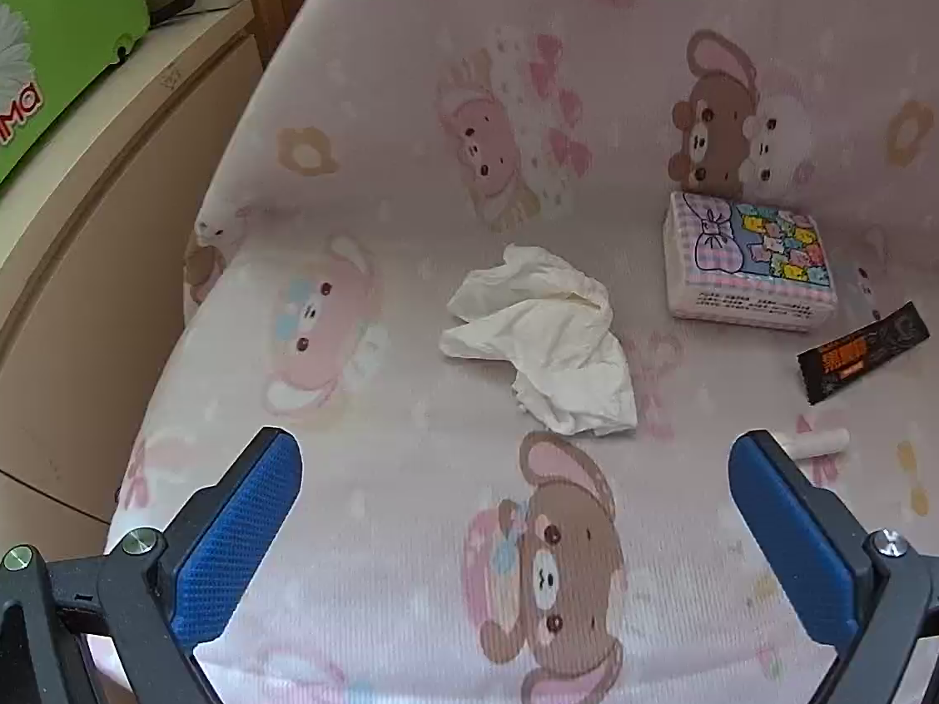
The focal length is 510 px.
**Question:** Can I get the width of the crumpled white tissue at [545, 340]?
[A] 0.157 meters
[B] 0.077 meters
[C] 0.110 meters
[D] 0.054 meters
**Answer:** D

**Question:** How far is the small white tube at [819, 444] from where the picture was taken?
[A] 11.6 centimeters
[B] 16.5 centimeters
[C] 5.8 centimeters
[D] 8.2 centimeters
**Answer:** B

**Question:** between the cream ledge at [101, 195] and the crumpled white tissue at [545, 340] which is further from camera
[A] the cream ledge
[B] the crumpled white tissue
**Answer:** A

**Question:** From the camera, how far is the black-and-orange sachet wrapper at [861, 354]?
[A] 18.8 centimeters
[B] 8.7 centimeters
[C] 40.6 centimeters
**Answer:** A

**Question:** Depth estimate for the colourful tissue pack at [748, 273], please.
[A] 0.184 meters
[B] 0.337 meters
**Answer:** A

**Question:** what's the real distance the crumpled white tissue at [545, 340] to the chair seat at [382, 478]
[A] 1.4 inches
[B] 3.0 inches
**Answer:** B

